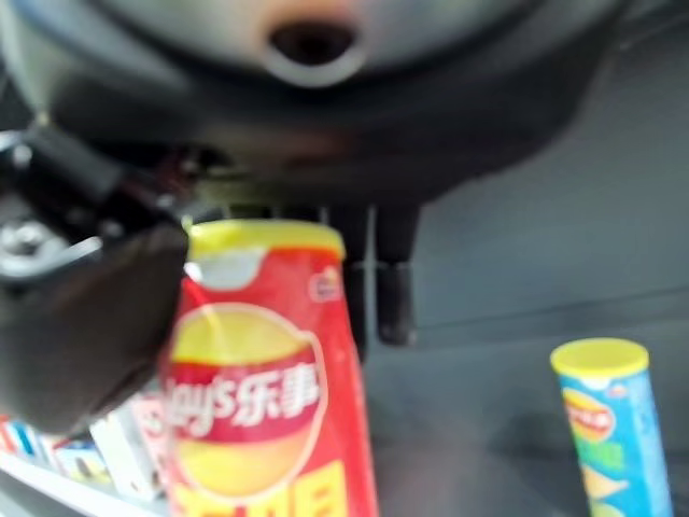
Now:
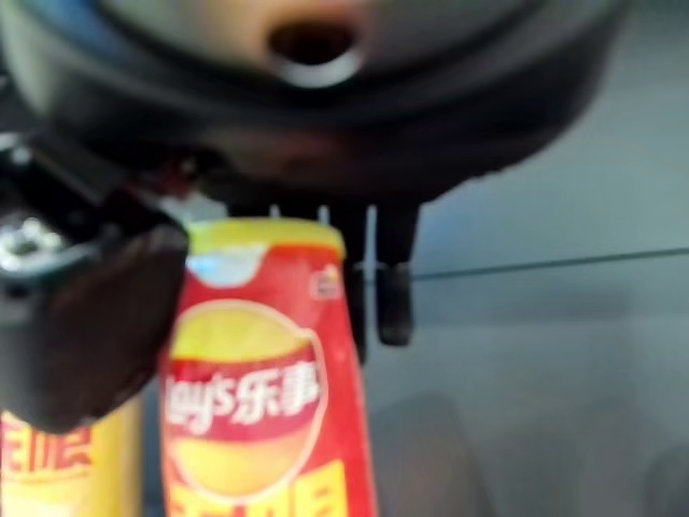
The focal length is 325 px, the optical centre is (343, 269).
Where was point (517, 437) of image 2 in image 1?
[541, 393]
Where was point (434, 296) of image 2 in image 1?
[484, 328]
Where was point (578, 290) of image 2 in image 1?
[563, 321]
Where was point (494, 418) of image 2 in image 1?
[528, 385]
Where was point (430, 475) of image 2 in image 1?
[500, 413]
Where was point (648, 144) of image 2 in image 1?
[594, 240]
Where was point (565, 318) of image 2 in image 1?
[558, 336]
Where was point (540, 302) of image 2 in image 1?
[544, 328]
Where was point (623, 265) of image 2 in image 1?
[586, 308]
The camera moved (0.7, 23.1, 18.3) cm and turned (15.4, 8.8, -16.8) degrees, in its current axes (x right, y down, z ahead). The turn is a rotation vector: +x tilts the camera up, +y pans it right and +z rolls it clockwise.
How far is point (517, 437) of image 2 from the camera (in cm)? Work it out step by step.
Same point in image 1: (541, 393)
Lens distortion: small
Corrected for the turn = (541, 393) rotated by (-15.4, -8.8, 16.8) degrees = (446, 546)
Disparity in y = 546 - 437 = 109 px
Pixels from centre = 546 - 269 = 277 px
Depth = (focal length * move down - pixels from centre * move ahead) / disparity = (325 * 23.1 - 277 * 18.3) / 109 = (7507.5 - 5069.1) / 109 = 2438.4 / 109 = 22.4 cm
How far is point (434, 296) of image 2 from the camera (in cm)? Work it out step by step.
Same point in image 1: (484, 328)
Lens distortion: small
Corrected for the turn = (484, 328) rotated by (-15.4, -8.8, 16.8) degrees = (403, 453)
Disparity in y = 453 - 296 = 157 px
Pixels from centre = 453 - 269 = 184 px
Depth = (focal length * move down - pixels from centre * move ahead) / disparity = (325 * 23.1 - 184 * 18.3) / 157 = (7507.5 - 3367.2) / 157 = 4140.3 / 157 = 26.4 cm
